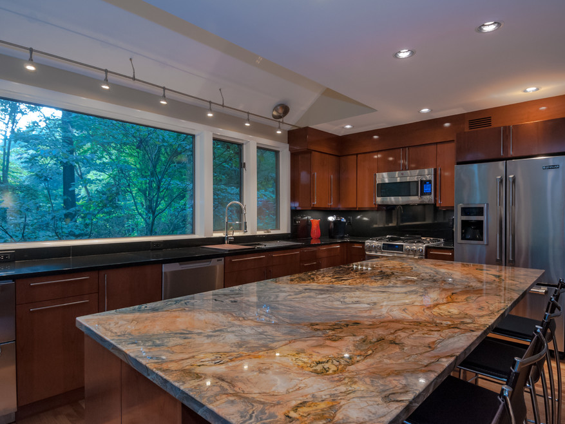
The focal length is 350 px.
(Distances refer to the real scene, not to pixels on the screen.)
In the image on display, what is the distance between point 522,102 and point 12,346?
15.7ft

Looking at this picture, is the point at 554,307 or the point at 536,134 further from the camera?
the point at 536,134

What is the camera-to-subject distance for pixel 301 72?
110 inches

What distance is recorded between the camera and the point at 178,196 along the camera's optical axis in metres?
3.77

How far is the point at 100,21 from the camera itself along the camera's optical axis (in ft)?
8.17

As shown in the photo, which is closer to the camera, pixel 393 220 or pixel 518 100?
pixel 518 100

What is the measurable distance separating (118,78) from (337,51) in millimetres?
1920

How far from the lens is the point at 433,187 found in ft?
13.9

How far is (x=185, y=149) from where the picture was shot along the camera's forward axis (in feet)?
12.6

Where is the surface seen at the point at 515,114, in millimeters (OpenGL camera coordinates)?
(2419, 1013, -3618)

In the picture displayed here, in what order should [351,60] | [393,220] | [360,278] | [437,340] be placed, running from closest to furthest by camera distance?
[437,340] → [360,278] → [351,60] → [393,220]

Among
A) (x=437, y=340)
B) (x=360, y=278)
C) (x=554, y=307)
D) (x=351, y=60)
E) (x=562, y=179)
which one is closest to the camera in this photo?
(x=437, y=340)

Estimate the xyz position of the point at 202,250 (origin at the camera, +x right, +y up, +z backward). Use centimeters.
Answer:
(-80, -38, -342)

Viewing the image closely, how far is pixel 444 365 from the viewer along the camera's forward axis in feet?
2.90

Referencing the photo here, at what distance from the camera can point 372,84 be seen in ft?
10.1

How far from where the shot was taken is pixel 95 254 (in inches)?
117

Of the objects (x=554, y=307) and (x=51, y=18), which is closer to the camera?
(x=554, y=307)

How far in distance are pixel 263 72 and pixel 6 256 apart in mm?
2723

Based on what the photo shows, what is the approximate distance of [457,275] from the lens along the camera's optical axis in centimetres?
217

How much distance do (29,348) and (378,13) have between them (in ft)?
9.56

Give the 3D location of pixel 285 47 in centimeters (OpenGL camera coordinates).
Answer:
(2, 114, -238)

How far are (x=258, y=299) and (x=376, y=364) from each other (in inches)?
29.3

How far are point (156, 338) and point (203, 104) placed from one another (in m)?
3.12
